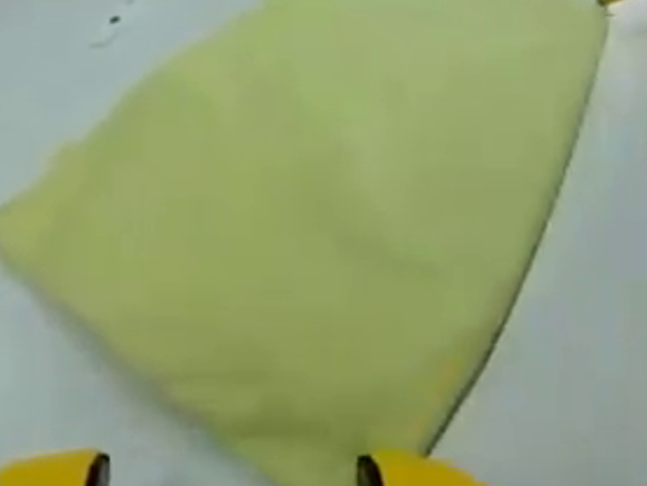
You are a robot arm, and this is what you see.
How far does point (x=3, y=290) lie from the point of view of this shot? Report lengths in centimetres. 18.4
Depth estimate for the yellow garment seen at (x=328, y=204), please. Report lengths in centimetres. 19.3
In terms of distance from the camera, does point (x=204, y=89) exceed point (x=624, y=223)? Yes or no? yes
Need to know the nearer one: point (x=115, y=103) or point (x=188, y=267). point (x=188, y=267)
